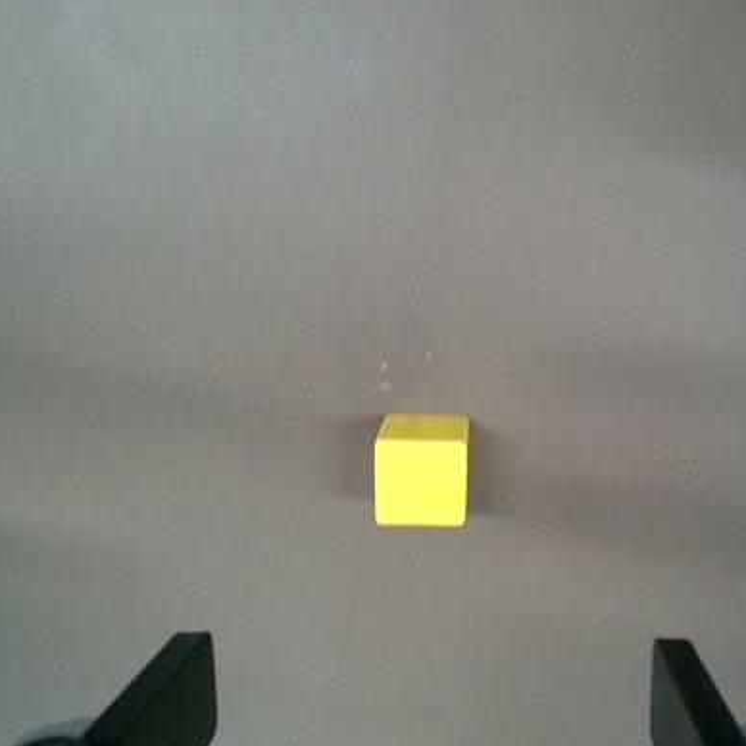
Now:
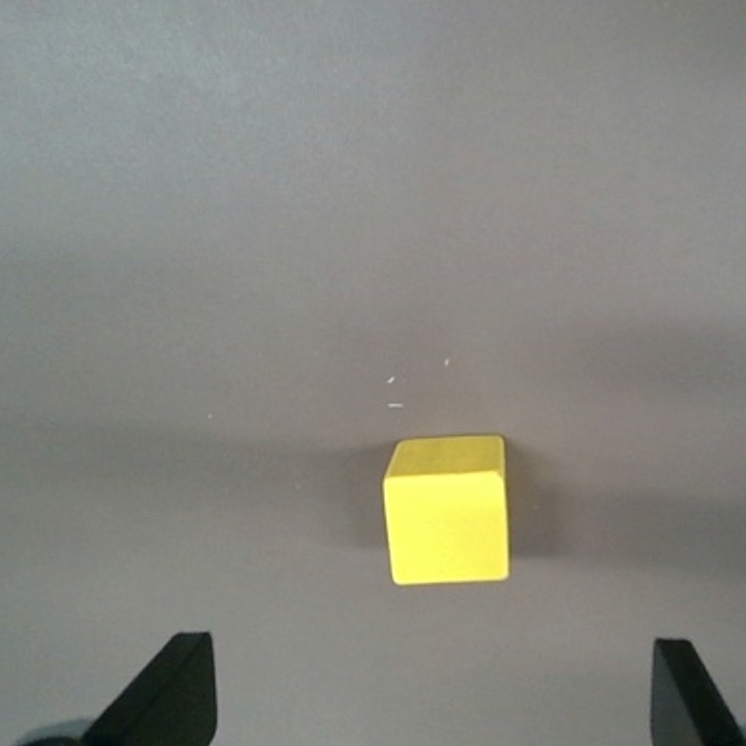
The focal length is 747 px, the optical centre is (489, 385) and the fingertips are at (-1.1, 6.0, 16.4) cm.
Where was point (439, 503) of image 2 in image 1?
[416, 463]
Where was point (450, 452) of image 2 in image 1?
[427, 425]
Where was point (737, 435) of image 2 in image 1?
[657, 431]
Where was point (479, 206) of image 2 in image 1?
[464, 233]
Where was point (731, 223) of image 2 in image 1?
[661, 265]
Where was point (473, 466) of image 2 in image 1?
[445, 436]
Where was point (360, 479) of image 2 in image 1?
[352, 443]
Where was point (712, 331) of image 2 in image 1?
[643, 348]
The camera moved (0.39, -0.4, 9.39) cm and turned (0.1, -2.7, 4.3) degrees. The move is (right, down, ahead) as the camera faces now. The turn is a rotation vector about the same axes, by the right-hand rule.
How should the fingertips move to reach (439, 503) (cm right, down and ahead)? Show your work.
Match in image 1: (416, 463)
Lens distortion: small
Without the rotation = (416, 463) rotated by (-0.1, 2.7, -4.3) degrees = (457, 468)
Shift in y = 468 - 503 = -35 px
Pixels from centre = 468 - 385 = 83 px
Depth = (focal length · move down - pixels from centre · move ahead) / shift = (747 · (-0.4) - 83 · 9.39) / (-35) = (-298.8 - 779.37) / (-35) = -1078.17 / (-35) = 30.8 cm
Right of the camera = (x - centre x) · depth / focal length = (439 - 489) · 30.8 / 747 = -2.1 cm
Down from the camera = (y - centre y) · depth / focal length = (503 - 385) · 30.8 / 747 = 4.9 cm
Offset = (right, down, depth) - fingertips = (-2.1, 4.9, 30.8) - (-1.1, 6.0, 16.4) = (-1.0, -1.1, 14.4) cm
If I closed now, would that point be between the fingertips? no
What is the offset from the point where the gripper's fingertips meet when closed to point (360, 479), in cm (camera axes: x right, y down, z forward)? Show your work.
Match in image 1: (352, 443)
Lens distortion: small
Without the rotation = (352, 443) rotated by (-0.1, 2.7, -4.3) degrees = (393, 453)
Shift in x = 393 - 360 = 33 px
Pixels from centre = 393 - 489 = -96 px
Depth = (focal length · move right - pixels from centre · move ahead) / shift = (747 · 0.39 - (-96) · 9.39) / 33 = (291.33 - (-901.44)) / 33 = 1192.77 / 33 = 36.1 cm
Right of the camera = (x - centre x) · depth / focal length = (360 - 489) · 36.1 / 747 = -6.2 cm
Down from the camera = (y - centre y) · depth / focal length = (479 - 385) · 36.1 / 747 = 4.5 cm
Offset = (right, down, depth) - fingertips = (-6.2, 4.5, 36.1) - (-1.1, 6.0, 16.4) = (-5.1, -1.5, 19.7) cm
If I closed now, would that point be between the fingertips? no
